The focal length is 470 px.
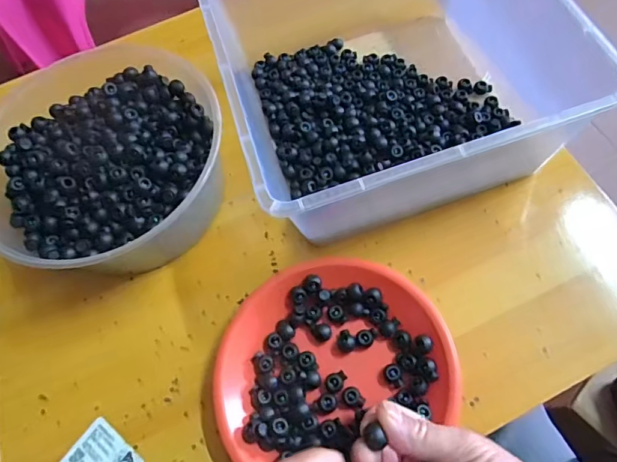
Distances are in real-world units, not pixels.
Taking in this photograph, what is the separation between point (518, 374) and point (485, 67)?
32.6 centimetres

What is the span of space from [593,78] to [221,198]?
0.359 metres

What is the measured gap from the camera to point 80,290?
0.479 meters

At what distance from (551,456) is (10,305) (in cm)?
54.2

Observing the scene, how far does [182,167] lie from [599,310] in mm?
391

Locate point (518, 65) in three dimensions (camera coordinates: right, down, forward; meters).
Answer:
(0.215, -0.170, 0.459)

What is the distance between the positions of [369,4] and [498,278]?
357 mm

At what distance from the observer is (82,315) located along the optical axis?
1.553ft

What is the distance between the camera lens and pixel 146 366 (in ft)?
1.462

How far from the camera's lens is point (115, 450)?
423 millimetres

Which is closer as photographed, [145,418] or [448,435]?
[448,435]

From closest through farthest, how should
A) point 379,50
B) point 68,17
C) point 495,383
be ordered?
point 495,383 → point 379,50 → point 68,17

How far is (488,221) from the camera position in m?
0.457

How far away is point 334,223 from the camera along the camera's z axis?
0.430 metres

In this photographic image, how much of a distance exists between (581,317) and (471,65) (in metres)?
0.297

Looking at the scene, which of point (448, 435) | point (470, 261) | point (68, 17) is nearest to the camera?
point (448, 435)

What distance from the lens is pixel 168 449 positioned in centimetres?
41.7

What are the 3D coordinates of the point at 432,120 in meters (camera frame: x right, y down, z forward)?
(0.133, -0.119, 0.488)

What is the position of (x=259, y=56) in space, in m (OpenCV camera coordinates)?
(-0.057, -0.210, 0.553)

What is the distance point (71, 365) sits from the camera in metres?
0.457

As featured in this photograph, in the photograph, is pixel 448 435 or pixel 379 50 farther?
pixel 379 50

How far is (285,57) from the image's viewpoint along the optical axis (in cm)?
54.8

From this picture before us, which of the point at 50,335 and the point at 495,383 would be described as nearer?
the point at 495,383
